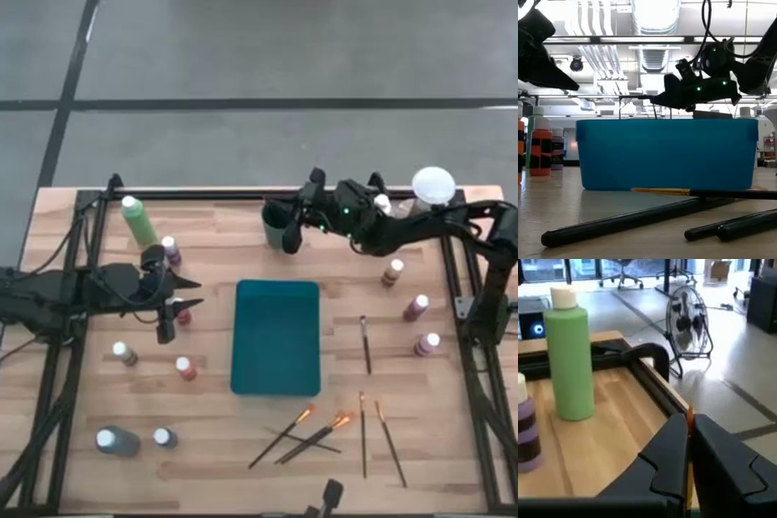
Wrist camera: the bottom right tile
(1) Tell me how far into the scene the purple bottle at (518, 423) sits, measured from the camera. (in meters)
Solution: 0.316 m.
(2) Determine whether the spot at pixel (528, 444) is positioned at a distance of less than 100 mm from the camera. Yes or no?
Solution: No.
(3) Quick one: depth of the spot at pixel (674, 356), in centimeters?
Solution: 257.1 cm.
